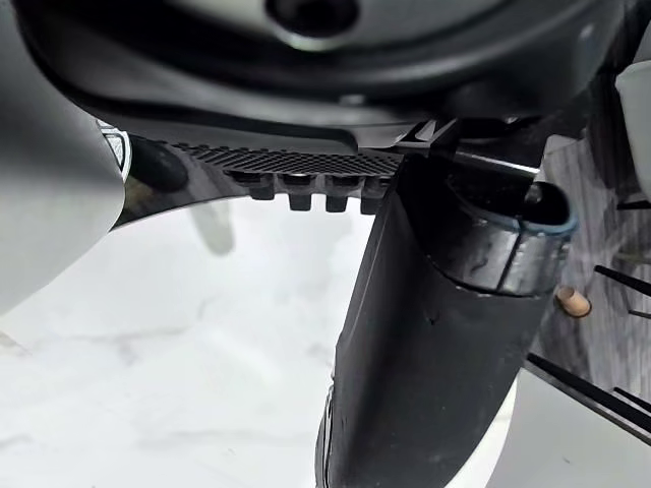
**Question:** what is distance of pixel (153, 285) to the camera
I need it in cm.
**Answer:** 24.1 centimeters

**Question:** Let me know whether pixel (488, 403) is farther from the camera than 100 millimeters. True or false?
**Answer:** False

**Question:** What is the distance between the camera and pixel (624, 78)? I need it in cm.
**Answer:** 77.4 centimeters

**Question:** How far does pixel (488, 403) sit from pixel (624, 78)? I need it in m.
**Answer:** 1.146 meters

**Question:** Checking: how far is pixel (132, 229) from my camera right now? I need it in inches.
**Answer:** 8.9 inches

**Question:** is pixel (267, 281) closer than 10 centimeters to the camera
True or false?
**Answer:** False

